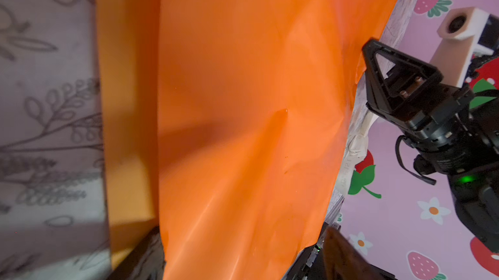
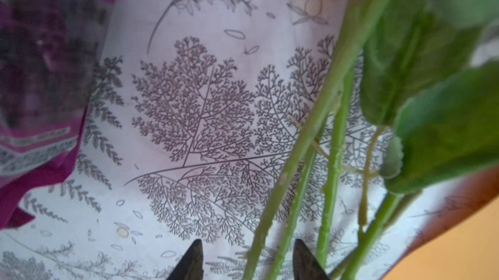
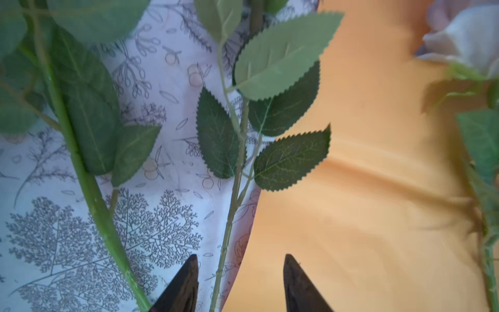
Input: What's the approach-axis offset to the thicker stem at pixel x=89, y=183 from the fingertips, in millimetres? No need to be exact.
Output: 39mm.
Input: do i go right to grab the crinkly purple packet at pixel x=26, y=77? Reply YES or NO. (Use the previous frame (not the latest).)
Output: NO.
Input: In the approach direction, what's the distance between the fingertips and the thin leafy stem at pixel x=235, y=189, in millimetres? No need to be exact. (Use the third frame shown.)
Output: 43mm.
